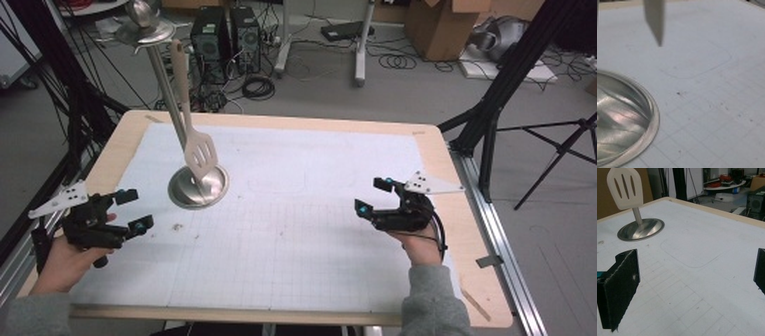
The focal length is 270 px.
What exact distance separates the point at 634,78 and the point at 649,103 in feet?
0.174

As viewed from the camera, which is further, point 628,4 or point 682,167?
point 628,4

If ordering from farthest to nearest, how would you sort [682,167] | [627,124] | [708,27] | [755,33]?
1. [755,33]
2. [708,27]
3. [627,124]
4. [682,167]

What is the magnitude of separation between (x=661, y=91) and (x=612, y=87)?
5.7cm

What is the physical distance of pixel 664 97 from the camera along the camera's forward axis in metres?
0.307

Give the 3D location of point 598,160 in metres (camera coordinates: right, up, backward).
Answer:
(-0.065, -0.060, -0.212)

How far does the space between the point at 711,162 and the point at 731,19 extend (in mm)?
433

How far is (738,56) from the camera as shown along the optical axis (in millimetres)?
447

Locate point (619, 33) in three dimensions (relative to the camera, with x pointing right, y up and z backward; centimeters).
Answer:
(-9.5, 7.8, -41.4)

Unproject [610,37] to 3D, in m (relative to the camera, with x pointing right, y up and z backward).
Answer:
(-0.106, 0.069, -0.399)

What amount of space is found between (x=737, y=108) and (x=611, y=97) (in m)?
0.147

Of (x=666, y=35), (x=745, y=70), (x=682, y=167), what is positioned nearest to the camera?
(x=682, y=167)

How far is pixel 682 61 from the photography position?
38.9cm

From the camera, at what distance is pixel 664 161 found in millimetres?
230

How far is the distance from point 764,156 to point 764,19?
48.4 centimetres

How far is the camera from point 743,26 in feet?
1.901

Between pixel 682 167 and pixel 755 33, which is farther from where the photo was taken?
pixel 755 33

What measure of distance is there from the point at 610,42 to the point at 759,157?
0.834 feet

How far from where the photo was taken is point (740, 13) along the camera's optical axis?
66.9 centimetres

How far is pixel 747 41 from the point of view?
0.514 m

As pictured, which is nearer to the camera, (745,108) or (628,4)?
(745,108)

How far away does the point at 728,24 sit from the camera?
572 mm

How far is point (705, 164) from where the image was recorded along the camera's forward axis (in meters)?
0.237
